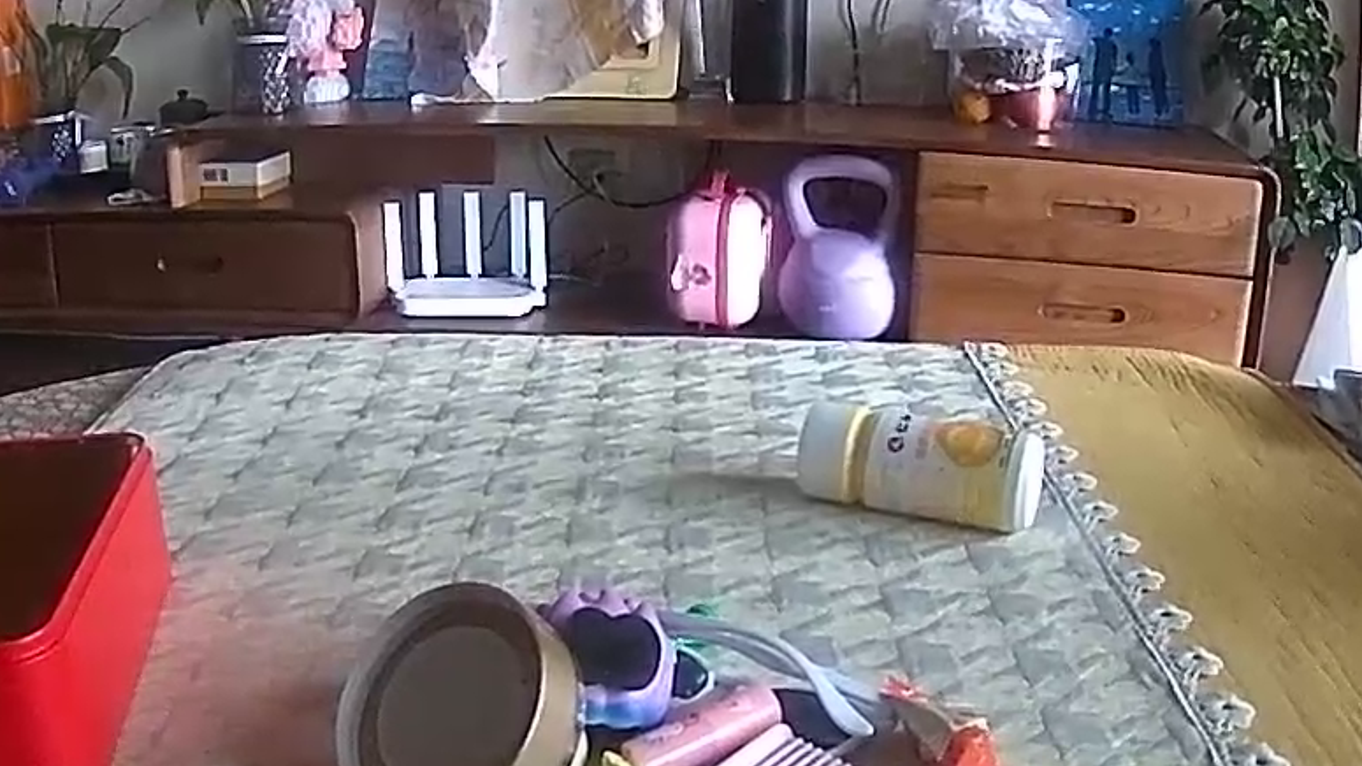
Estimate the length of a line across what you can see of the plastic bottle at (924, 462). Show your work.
Actual size ~ 10.9 cm
Edge pixels: (800, 440), (1042, 484)
Apparent size = sqrt((1042 - 800)**2 + (484 - 440)**2) = 246 px
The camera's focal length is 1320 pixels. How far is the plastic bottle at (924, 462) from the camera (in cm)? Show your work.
Distance = focal length * actual size / apparent size = 1320 * 10.9 / 246 = 58.5 cm
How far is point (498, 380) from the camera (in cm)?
74.9
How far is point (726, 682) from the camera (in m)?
0.45
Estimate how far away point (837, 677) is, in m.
0.42
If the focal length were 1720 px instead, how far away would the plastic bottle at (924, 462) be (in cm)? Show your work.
Distance = focal length * actual size / apparent size = 1720 * 10.9 / 246 = 76.2 cm
